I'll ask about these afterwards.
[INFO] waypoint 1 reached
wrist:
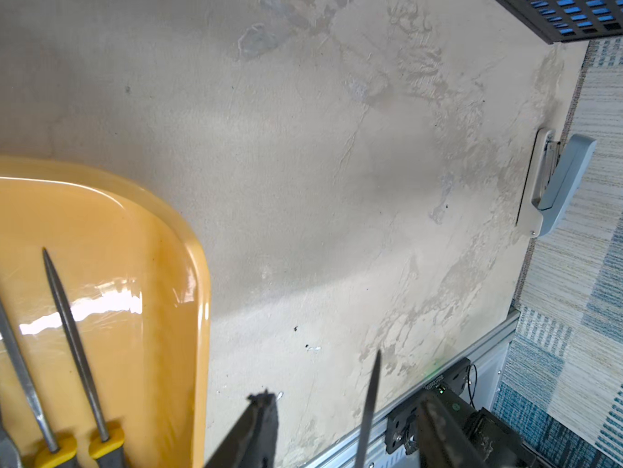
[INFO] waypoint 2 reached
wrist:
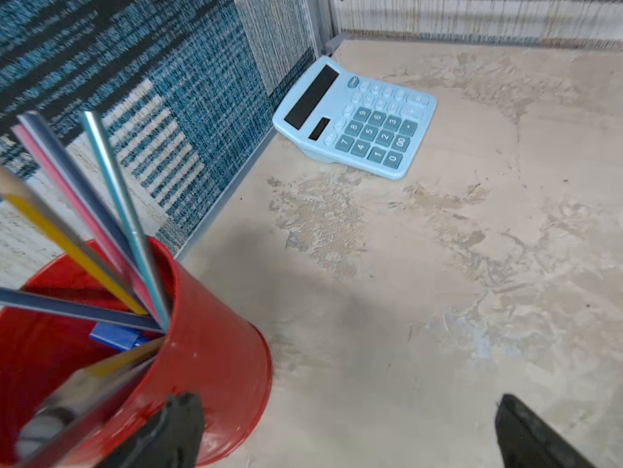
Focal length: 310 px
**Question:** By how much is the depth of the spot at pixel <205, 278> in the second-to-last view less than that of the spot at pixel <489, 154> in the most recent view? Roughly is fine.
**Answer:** 15 cm

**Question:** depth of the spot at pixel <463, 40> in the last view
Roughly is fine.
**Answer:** 41 cm

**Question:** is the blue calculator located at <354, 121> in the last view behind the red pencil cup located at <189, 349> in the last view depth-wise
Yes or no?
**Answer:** yes

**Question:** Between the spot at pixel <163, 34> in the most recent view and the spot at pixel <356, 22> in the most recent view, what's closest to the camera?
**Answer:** the spot at pixel <163, 34> in the most recent view

